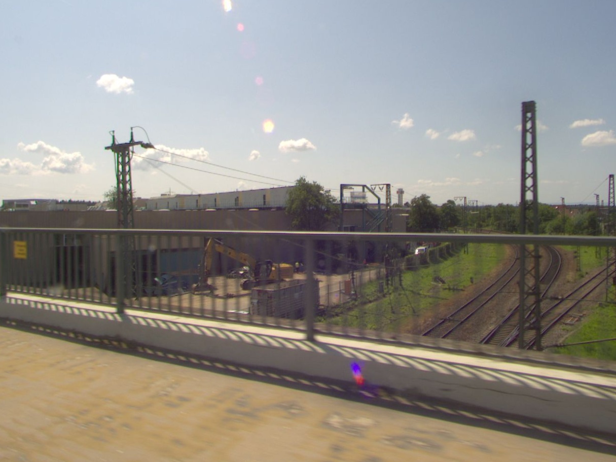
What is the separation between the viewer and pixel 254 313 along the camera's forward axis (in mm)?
42641

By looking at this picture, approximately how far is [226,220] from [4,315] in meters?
71.9

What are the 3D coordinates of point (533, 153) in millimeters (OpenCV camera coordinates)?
(7019, -2324, 15490)

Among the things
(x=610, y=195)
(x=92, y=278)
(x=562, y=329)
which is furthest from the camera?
(x=610, y=195)

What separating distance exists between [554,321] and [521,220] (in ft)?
106

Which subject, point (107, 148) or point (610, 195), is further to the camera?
point (610, 195)

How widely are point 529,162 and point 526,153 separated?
0.90ft

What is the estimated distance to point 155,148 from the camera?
2436cm

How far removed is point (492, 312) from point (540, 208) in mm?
34899

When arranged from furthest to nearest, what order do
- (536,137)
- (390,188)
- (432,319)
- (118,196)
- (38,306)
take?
(390,188) > (432,319) > (118,196) > (536,137) > (38,306)

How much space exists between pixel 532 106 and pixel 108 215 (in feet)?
207

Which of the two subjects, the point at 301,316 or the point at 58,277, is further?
the point at 301,316

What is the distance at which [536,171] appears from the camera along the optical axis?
15534mm

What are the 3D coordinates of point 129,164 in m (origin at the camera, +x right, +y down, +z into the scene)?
(-8.55, -3.07, 23.60)

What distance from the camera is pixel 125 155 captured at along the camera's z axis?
23.7 meters

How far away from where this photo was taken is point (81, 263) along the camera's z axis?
5.92 metres

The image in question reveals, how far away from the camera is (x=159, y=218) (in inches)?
2837

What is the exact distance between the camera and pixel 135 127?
23448 millimetres

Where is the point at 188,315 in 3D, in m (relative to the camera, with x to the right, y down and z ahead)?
(-10.75, 7.29, 44.97)

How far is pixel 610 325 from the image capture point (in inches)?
1627

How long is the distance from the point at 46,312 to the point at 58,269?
0.51 m

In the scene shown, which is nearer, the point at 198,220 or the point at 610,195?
the point at 610,195

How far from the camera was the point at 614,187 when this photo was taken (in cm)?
4974
